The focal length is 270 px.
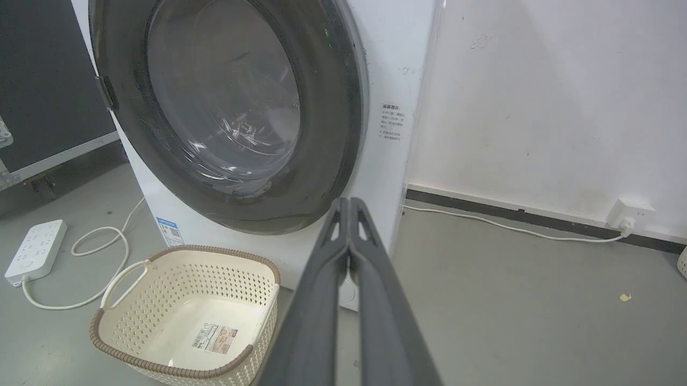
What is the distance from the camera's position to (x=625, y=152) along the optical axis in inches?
28.49

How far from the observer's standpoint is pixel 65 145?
94.0 cm

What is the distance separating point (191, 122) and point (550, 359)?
89.8 centimetres

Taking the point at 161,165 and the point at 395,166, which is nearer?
the point at 395,166

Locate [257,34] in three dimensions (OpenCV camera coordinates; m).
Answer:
(-0.125, -0.233, 0.383)

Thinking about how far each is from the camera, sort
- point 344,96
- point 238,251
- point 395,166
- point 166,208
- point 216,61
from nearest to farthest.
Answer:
point 344,96 < point 395,166 < point 216,61 < point 238,251 < point 166,208

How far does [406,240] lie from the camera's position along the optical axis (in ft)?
2.761

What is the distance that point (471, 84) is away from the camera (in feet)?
2.474

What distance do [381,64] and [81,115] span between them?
1.249 metres

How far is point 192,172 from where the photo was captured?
497 mm

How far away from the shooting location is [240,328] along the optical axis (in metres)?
0.579

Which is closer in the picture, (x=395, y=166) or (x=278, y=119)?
(x=395, y=166)

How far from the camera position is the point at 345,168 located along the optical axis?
0.347 metres

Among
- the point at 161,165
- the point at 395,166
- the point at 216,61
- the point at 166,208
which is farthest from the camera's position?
the point at 166,208

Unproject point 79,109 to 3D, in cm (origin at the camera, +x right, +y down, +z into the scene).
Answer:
(-100.7, -31.6, 95.7)

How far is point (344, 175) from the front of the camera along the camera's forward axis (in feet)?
1.162

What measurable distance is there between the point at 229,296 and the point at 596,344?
33.75 inches

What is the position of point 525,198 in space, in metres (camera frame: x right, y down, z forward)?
(0.607, 0.023, 0.865)

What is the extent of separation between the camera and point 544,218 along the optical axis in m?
0.869

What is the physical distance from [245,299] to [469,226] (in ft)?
2.406

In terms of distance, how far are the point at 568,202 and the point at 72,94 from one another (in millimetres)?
1786

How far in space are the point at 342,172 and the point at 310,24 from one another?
173mm

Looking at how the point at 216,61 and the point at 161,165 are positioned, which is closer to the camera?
the point at 216,61
